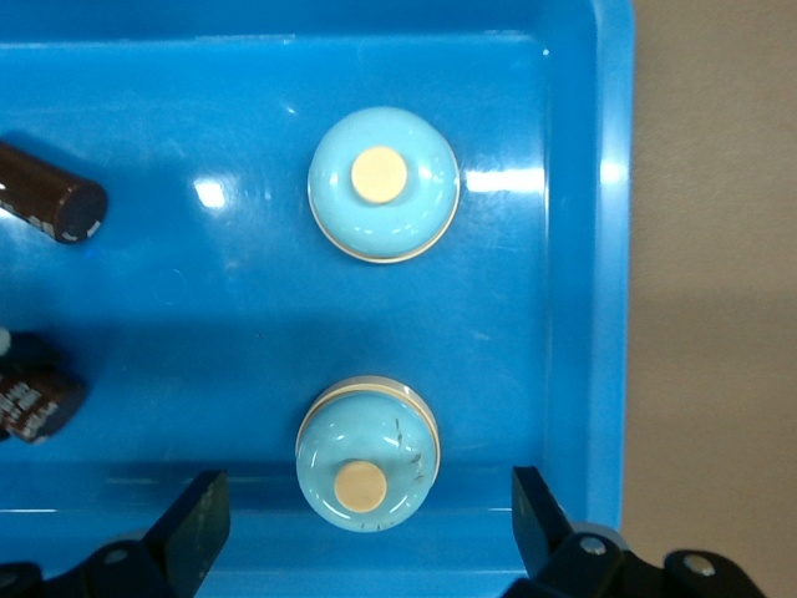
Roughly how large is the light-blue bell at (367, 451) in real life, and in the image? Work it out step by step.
Physical span ≈ 6.3 cm
Edges: (367, 376), (367, 532)
Apparent span = 532 - 376 = 156 px
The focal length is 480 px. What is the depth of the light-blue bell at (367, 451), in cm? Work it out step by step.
Depth = focal length × physical span / apparent span = 480 × 6.3 / 156 = 19.4 cm
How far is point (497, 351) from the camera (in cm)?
21.9
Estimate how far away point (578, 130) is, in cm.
19.1
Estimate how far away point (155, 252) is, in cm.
21.7
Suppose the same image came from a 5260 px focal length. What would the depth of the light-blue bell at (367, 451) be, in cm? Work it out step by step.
Depth = focal length × physical span / apparent span = 5260 × 6.3 / 156 = 212.4 cm
